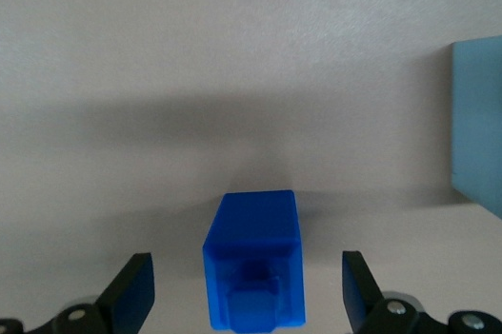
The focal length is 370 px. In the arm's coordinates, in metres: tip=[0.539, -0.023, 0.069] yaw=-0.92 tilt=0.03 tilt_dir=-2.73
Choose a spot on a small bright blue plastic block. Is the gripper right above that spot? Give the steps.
Small bright blue plastic block: pixel (255, 261)
Spot straight below the gripper: (252, 241)
Gap right in the image ~ 0.000 m
Gap up in the image ~ -0.008 m
Image right, in the arm's axes = (cos(yaw), sin(yaw)) = (cos(-0.92), sin(-0.92)) = (0.606, -0.796)
Image up, in the arm's axes = (-sin(yaw), cos(yaw)) = (0.796, 0.606)
Move = gap right * image right + gap up * image up = 0.000 * (0.606, -0.796) + (-0.008) * (0.796, 0.606) = (-0.006, -0.005) m
New position = tip + move = (0.539, -0.023) + (-0.006, -0.005) = (0.533, -0.028) m
Length of the move = sqrt((-0.006)**2 + (-0.005)**2) = 0.008 m
Lined up (within 0.02 m)? 0.008 < 0.02, so yes
